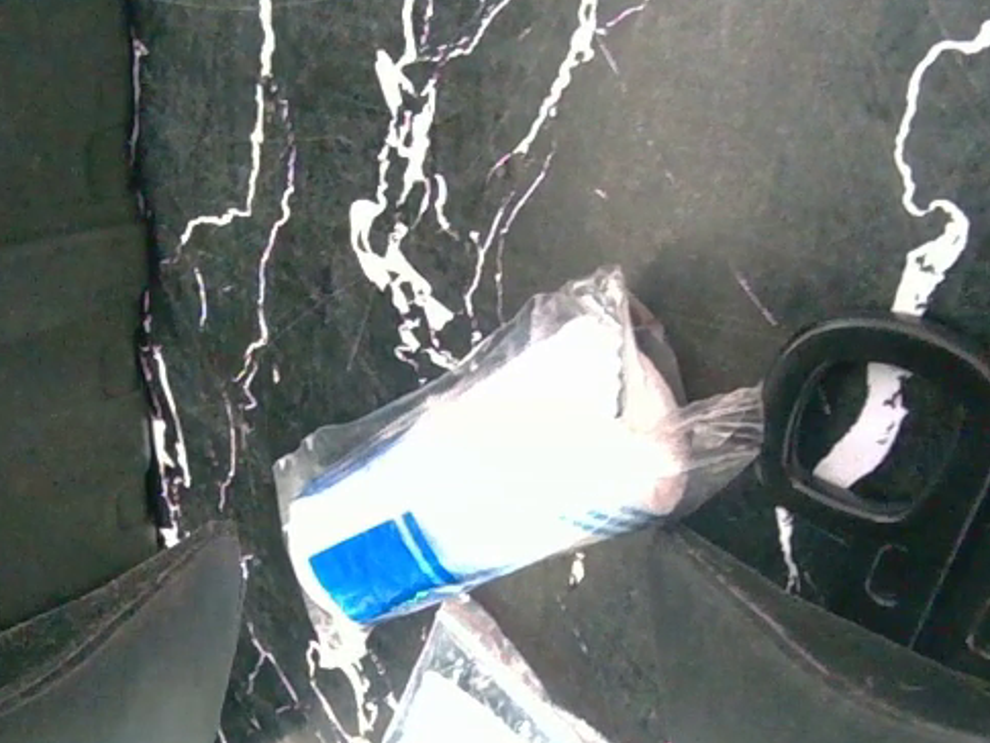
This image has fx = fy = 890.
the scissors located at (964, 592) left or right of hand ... right
